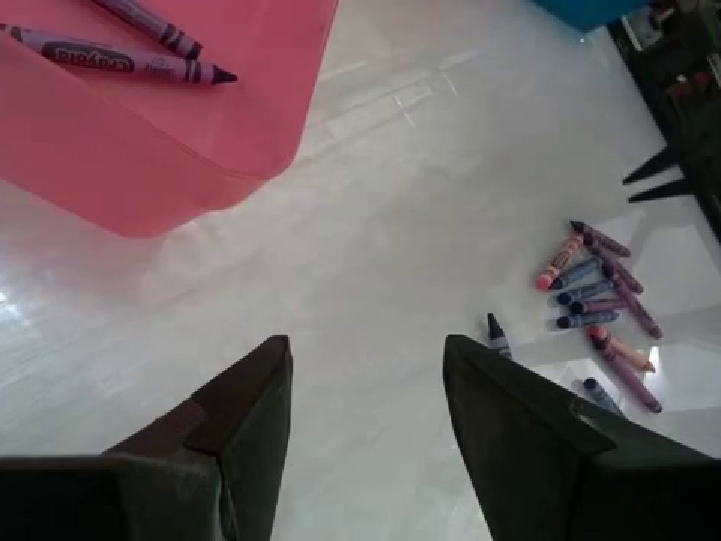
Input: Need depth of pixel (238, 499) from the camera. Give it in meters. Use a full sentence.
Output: Pixel (238, 499) has a depth from the camera of 0.065 m.
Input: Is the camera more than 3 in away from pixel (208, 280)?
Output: yes
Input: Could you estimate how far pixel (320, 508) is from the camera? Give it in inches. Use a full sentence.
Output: Seen from the camera, pixel (320, 508) lies at a depth of 6.9 in.
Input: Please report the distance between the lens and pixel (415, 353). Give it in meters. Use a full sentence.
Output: The camera is separated from pixel (415, 353) by 0.236 m.
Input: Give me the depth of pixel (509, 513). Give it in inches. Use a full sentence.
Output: From where the picture was taken, pixel (509, 513) is about 3.1 in away.
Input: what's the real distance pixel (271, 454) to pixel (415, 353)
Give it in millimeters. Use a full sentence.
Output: The distance separating pixel (271, 454) and pixel (415, 353) is roughly 159 mm.
